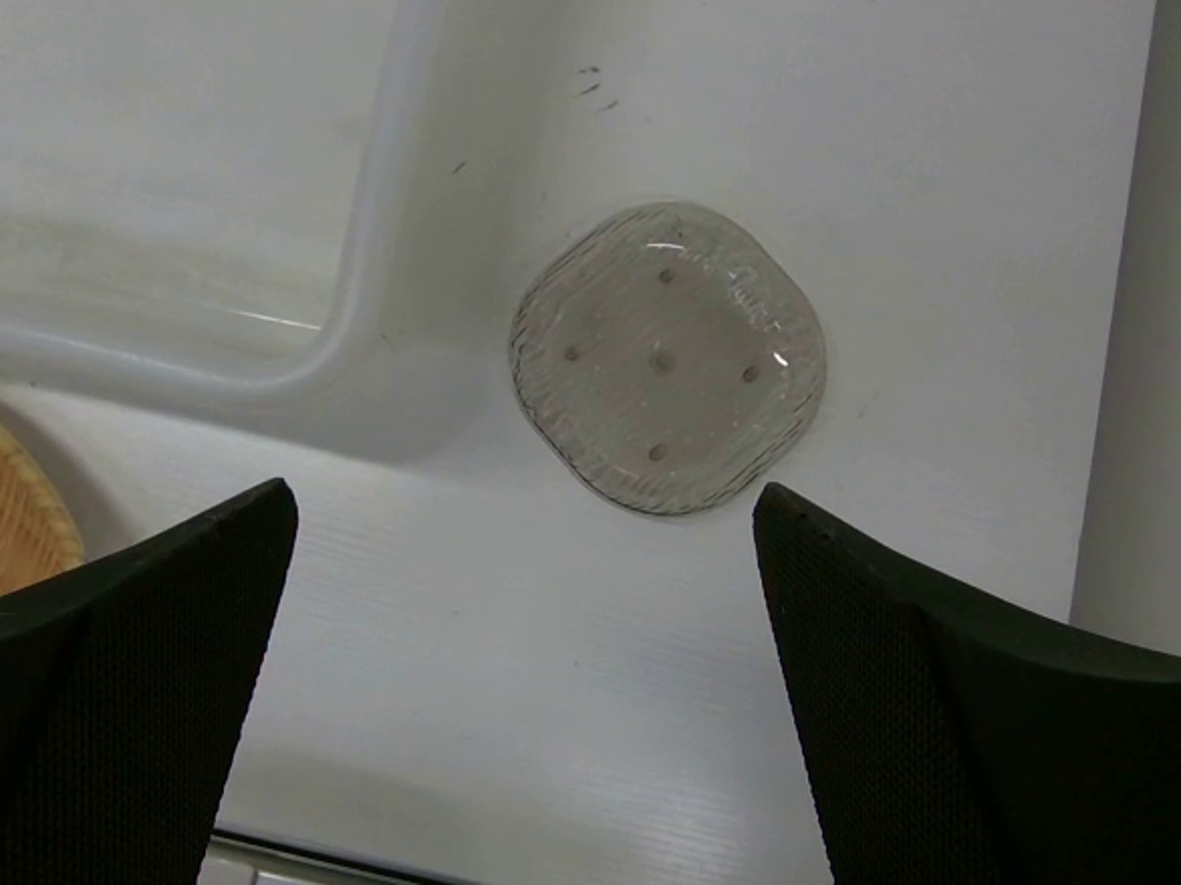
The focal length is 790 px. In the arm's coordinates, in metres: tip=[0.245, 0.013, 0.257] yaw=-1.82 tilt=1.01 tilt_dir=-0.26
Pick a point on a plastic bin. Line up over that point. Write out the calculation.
Plastic bin: at (158, 113)
Spot straight below the gripper: (540, 502)
Offset right in the image ≈ -0.200 m
Offset up in the image ≈ 0.199 m
Image right, in the arm's axes = (cos(yaw), sin(yaw)) = (cos(-1.82), sin(-1.82)) = (-0.247, -0.969)
Image up, in the arm's axes = (-sin(yaw), cos(yaw)) = (0.969, -0.247)
Move = offset right × image right + offset up × image up = -0.200 × (-0.247, -0.969) + 0.199 × (0.969, -0.247) = (0.242, 0.145) m
Target = tip + move = (0.245, 0.013) + (0.242, 0.145) = (0.487, 0.158) m
Length of the move = √(0.242² + 0.145²) = 0.282 m
Lined up already (within 0.02 m)? 0.282 ≥ 0.02, so no
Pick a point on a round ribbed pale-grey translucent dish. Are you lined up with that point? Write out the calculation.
Round ribbed pale-grey translucent dish: at (668, 355)
Spot straight below the gripper: (540, 502)
Offset right in the image ≈ 0.064 m
Offset up in the image ≈ 0.074 m
Image right, in the arm's axes = (cos(yaw), sin(yaw)) = (cos(-1.82), sin(-1.82)) = (-0.247, -0.969)
Image up, in the arm's axes = (-sin(yaw), cos(yaw)) = (0.969, -0.247)
Move = offset right × image right + offset up × image up = 0.064 × (-0.247, -0.969) + 0.074 × (0.969, -0.247) = (0.056, -0.080) m
Target = tip + move = (0.245, 0.013) + (0.056, -0.080) = (0.301, -0.067) m
Length of the move = √(0.056² + (-0.080)²) = 0.098 m
Lined up (within 0.02 m)? 0.098 ≥ 0.02, so no
